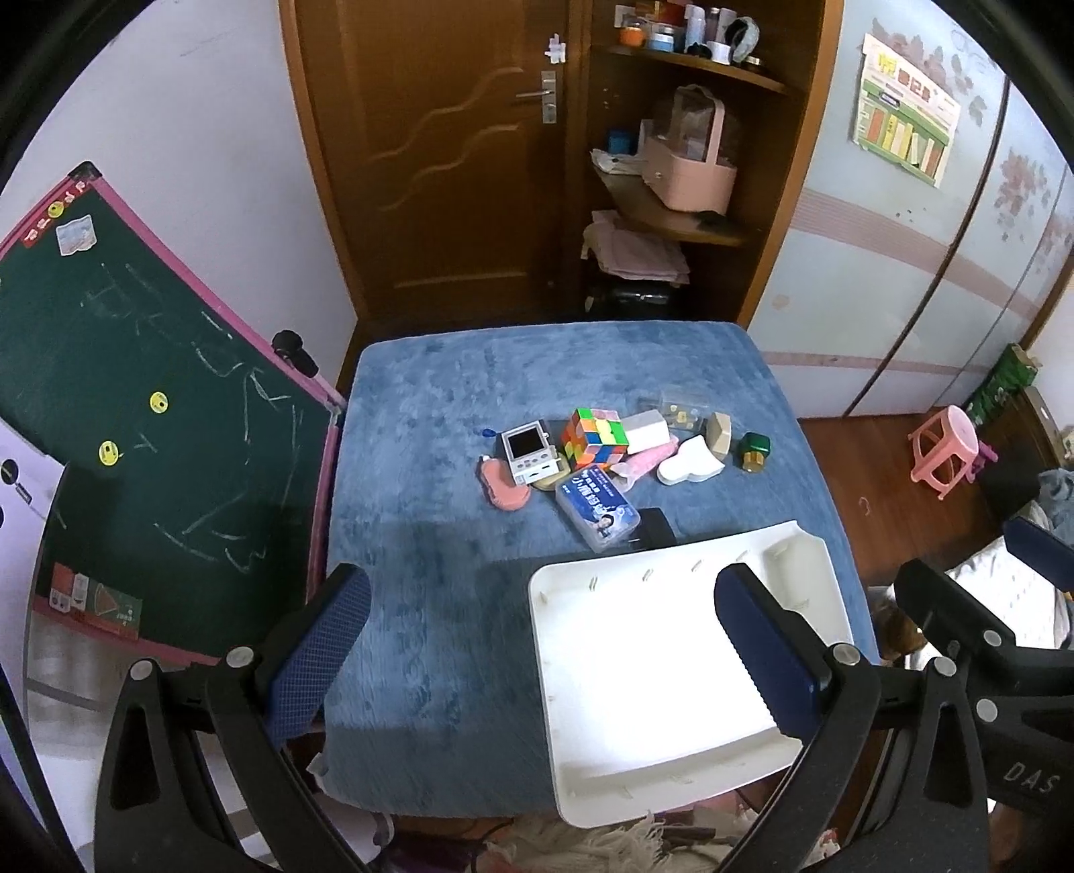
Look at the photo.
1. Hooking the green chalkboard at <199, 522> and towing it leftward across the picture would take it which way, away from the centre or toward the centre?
Away from the centre.
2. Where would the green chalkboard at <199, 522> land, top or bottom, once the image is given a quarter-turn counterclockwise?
Bottom.
